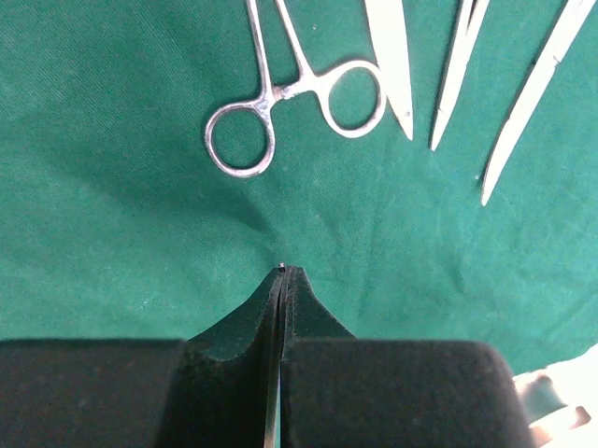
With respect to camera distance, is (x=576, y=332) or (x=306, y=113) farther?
(x=576, y=332)

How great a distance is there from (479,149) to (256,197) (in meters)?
0.10

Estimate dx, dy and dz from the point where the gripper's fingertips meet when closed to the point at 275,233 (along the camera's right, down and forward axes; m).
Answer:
(-0.005, -0.016, 0.012)

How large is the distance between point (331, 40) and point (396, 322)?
183 mm

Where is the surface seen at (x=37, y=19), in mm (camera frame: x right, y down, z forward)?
(-67, -53, 92)

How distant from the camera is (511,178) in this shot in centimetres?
18.1

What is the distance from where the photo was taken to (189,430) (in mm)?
35

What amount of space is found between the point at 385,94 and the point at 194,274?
4.27 inches

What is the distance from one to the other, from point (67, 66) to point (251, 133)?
0.06 metres

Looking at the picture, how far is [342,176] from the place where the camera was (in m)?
0.15

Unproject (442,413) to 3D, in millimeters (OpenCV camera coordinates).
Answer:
(11, 15, 29)

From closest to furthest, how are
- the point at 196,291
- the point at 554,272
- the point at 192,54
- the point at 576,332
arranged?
the point at 192,54
the point at 196,291
the point at 554,272
the point at 576,332

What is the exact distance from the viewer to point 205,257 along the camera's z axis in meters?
0.16

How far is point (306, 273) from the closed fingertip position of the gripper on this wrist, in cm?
3.7

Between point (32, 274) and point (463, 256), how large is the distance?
0.21m

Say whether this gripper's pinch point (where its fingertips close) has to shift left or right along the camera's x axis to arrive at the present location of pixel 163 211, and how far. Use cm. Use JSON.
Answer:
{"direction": "left", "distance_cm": 4.5}

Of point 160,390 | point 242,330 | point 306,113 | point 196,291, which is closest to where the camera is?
point 160,390

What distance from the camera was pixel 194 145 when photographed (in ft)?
0.41

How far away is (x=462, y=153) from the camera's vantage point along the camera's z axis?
0.16 m

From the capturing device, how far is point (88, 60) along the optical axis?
100 millimetres

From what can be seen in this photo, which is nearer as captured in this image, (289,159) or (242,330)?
(242,330)

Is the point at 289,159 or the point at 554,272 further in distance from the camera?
the point at 554,272

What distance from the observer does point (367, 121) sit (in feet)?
0.45

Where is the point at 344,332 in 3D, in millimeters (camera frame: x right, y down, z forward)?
(9, 23, 80)

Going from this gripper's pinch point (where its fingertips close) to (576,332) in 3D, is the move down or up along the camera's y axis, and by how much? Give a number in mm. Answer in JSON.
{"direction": "down", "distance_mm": 83}

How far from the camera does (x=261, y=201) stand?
148 millimetres

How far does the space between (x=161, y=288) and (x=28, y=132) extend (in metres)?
0.08
